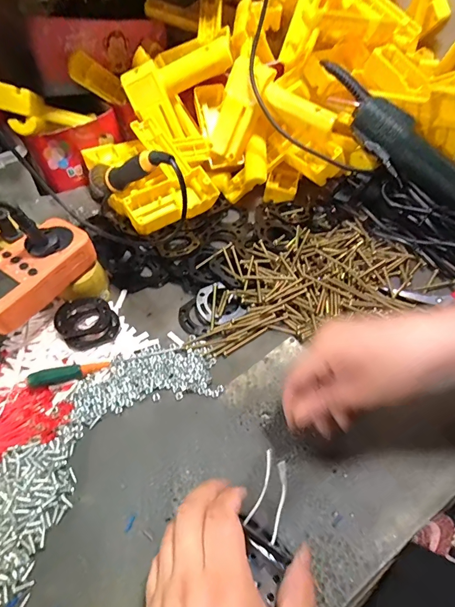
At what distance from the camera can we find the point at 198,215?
48.7 centimetres

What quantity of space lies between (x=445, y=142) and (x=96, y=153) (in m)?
0.473

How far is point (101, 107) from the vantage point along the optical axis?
575 millimetres

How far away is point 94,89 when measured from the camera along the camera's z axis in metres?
0.538

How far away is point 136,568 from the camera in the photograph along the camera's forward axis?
250 millimetres

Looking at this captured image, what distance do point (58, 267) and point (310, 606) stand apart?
13.48 inches

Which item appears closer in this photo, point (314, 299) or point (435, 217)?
point (314, 299)

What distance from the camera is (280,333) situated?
0.382 meters

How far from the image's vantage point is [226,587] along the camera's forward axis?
180mm

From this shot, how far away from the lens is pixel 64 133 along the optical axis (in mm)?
518

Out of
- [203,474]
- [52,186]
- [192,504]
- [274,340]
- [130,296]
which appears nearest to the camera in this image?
[192,504]

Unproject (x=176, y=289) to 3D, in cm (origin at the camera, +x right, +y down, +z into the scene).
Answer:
(-6.0, -1.3, 42.8)

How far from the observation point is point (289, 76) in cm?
50.5

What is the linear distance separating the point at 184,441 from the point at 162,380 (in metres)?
0.065

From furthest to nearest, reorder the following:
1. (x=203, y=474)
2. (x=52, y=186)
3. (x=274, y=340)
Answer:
(x=52, y=186) → (x=274, y=340) → (x=203, y=474)

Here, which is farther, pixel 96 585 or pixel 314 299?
pixel 314 299

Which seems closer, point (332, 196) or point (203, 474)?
point (203, 474)

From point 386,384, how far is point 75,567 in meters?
0.264

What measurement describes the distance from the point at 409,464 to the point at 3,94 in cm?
59.2

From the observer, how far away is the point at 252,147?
51.7 cm

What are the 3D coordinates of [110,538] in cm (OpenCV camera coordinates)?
(-9.2, 18.5, 26.4)

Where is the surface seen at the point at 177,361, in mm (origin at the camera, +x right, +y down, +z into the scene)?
(-51, 60, 359)

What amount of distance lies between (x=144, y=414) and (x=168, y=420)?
0.024 metres
